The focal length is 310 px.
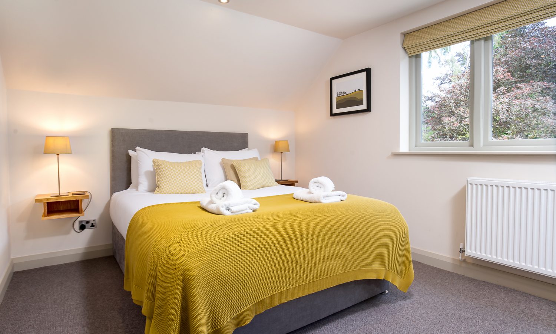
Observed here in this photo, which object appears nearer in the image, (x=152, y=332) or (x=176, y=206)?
(x=152, y=332)

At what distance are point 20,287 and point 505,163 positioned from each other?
3.93m

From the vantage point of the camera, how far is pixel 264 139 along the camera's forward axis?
432cm

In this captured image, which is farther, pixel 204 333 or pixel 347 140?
pixel 347 140

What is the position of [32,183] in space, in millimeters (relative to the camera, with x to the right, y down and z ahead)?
(-2287, 157, 2869)

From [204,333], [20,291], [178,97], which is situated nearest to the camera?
[204,333]

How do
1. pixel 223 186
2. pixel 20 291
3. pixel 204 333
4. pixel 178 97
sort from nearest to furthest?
pixel 204 333 → pixel 223 186 → pixel 20 291 → pixel 178 97

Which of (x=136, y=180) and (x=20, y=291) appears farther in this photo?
(x=136, y=180)

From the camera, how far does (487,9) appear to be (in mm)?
2494

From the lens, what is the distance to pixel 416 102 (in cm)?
315

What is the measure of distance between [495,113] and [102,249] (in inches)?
153

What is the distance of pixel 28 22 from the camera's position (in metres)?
2.40

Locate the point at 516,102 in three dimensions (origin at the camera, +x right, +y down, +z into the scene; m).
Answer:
(1.91, -0.51, 2.47)

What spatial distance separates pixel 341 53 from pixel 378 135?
1.15 metres

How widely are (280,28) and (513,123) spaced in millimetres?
2306

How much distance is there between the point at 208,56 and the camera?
10.7 feet

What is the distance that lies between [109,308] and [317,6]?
2.93m

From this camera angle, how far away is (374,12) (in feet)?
9.61

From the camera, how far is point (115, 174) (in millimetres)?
3172

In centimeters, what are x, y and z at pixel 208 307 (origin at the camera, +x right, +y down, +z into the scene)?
(-30, 60, 133)

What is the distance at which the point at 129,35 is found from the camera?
9.05 feet

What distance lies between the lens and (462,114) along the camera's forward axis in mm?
2797

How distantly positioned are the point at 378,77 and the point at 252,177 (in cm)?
172
